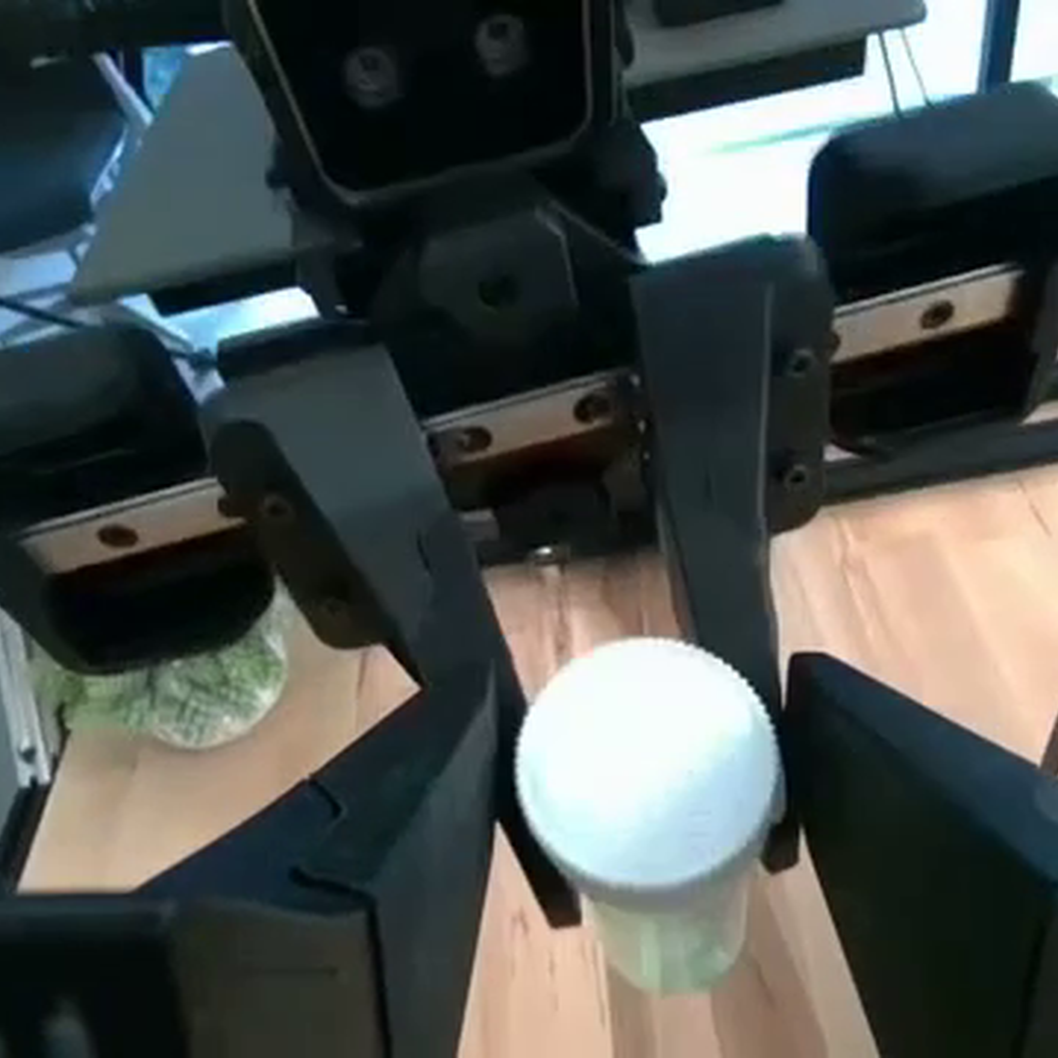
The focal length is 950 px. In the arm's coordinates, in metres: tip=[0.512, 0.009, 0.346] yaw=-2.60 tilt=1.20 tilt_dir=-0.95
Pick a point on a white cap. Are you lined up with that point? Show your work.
White cap: pixel (648, 759)
Where the gripper would land if lowered vertically: (657, 691)
Offset right in the image ≈ -0.001 m
Offset up in the image ≈ -0.013 m
Image right, in the arm's axes = (cos(yaw), sin(yaw)) = (cos(-2.60), sin(-2.60)) = (-0.857, -0.516)
Image up, in the arm's axes = (-sin(yaw), cos(yaw)) = (0.516, -0.857)
Move = offset right × image right + offset up × image up = -0.001 × (-0.857, -0.516) + (-0.013) × (0.516, -0.857) = (-0.006, 0.012) m
Goal = tip + move = (0.512, 0.009) + (-0.006, 0.012) = (0.506, 0.021) m
Length of the move = √((-0.006)² + 0.012²) = 0.013 m
Lined up (within 0.02 m)? 0.013 < 0.02, so yes
